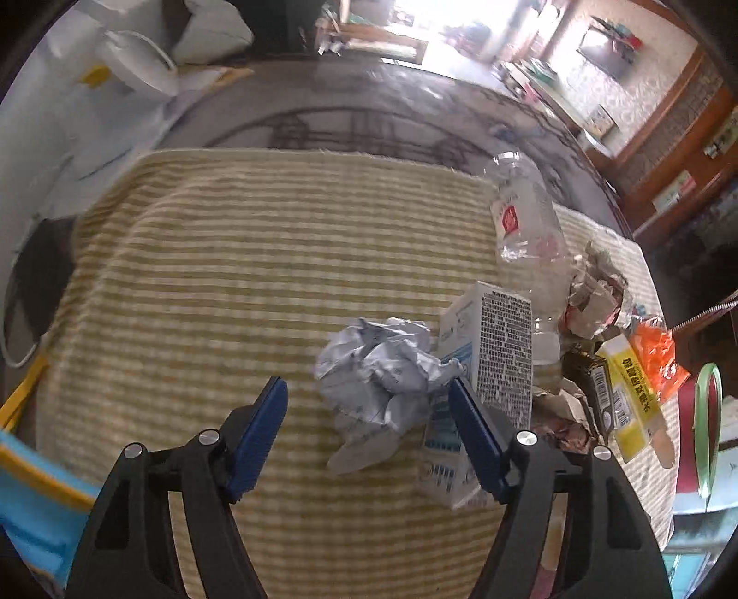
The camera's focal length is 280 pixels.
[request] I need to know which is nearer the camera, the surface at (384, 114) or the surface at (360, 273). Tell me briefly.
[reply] The surface at (360, 273), it seems.
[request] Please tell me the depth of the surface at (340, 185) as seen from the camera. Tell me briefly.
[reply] Around 8.3 inches.
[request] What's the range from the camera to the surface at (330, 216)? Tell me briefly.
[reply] Somewhere near 7.7 inches.
